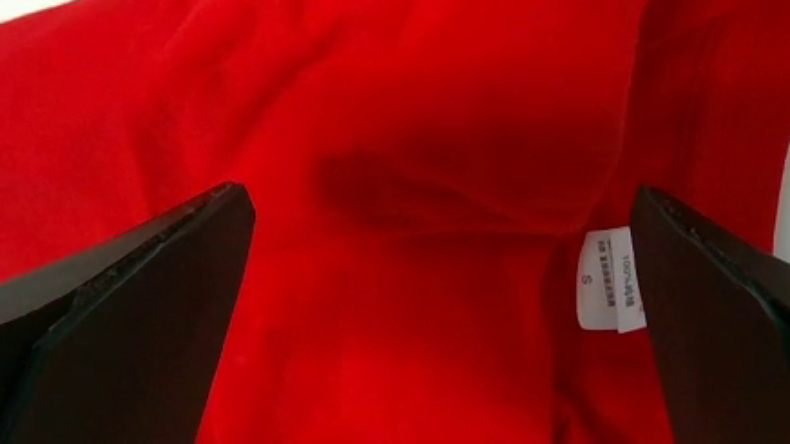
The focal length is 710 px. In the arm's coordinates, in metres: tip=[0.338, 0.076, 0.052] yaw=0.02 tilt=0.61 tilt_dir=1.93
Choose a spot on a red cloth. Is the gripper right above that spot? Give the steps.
Red cloth: at (491, 417)
Going straight down, the gripper lands at: (454, 181)
Error right in the picture ≈ 0.007 m
Error up in the picture ≈ -0.077 m
Picture right, in the arm's axes = (cos(yaw), sin(yaw)) = (cos(0.02), sin(0.02)) = (1.000, 0.020)
Picture up, in the arm's axes = (-sin(yaw), cos(yaw)) = (-0.020, 1.000)
Move = error right × picture right + error up × picture up = 0.007 × (1.000, 0.020) + (-0.077) × (-0.020, 1.000) = (0.009, -0.077) m
Target = tip + move = (0.338, 0.076) + (0.009, -0.077) = (0.347, -0.001) m
Length of the move = √(0.009² + (-0.077)²) = 0.078 m
Lined up (within 0.02 m)? 0.078 ≥ 0.02, so no
